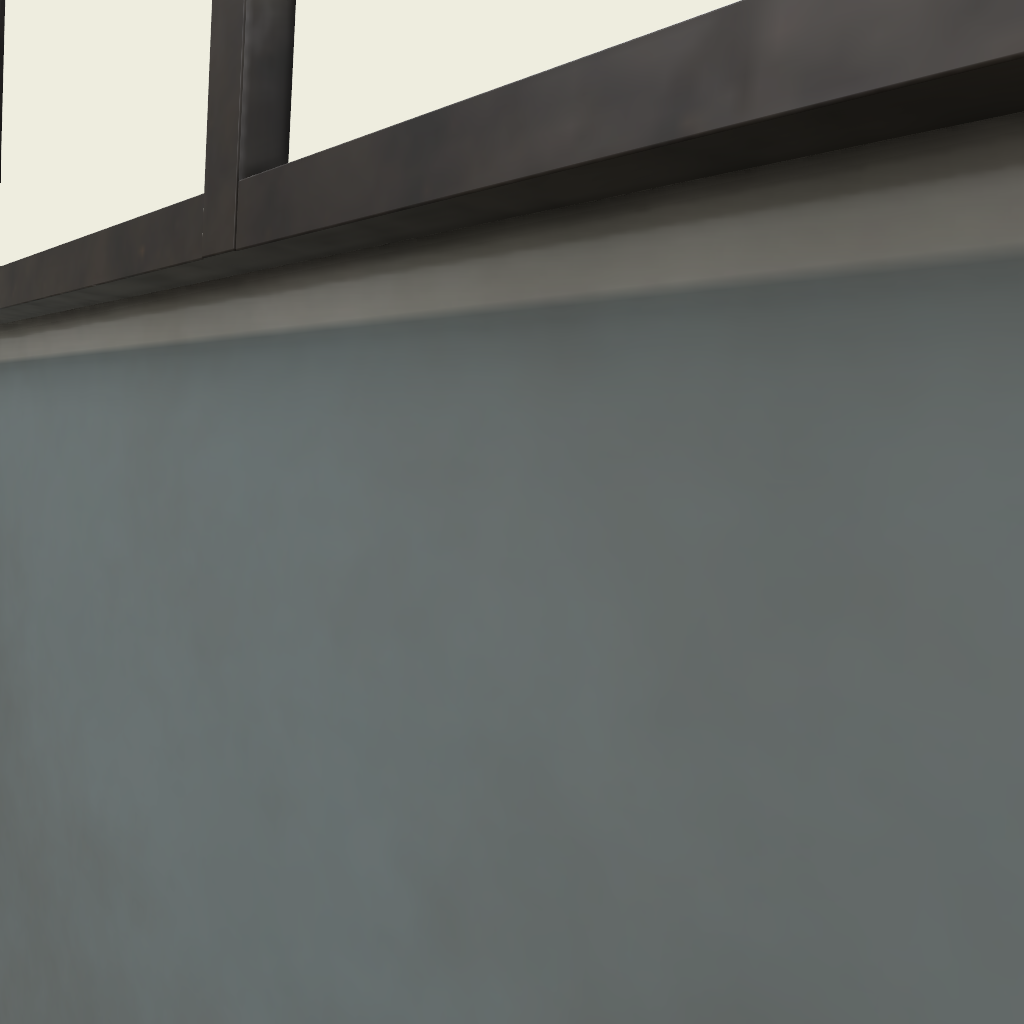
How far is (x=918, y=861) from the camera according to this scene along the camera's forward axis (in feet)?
0.685

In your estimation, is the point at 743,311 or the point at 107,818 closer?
the point at 743,311

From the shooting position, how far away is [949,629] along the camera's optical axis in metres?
0.204

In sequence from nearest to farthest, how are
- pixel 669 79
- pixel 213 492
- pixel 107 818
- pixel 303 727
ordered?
pixel 669 79
pixel 303 727
pixel 213 492
pixel 107 818

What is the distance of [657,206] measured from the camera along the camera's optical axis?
26.1cm

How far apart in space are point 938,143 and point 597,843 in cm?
22.7

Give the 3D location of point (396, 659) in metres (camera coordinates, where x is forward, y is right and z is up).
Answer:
(0.349, -0.048, -0.062)

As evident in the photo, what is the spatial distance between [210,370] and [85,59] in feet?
0.944

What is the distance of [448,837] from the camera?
0.327 m

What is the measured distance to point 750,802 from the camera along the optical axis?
240mm

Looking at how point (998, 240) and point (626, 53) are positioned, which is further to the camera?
point (626, 53)

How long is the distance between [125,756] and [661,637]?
42.2 cm

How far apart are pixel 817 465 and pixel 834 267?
53 millimetres

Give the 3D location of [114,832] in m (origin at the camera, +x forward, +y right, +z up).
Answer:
(0.549, -0.262, -0.211)

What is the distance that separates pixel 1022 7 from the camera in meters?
0.168

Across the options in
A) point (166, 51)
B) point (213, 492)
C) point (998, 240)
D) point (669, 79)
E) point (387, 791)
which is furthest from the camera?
point (166, 51)

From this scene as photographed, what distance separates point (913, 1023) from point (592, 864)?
102mm

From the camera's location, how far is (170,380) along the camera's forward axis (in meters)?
0.492

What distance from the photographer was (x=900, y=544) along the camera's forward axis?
0.694 ft

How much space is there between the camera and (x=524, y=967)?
0.300 meters

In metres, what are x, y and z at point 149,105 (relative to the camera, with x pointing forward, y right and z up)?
(0.502, -0.219, 0.245)

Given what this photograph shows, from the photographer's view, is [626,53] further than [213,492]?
No

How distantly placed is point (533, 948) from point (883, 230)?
10.16 inches
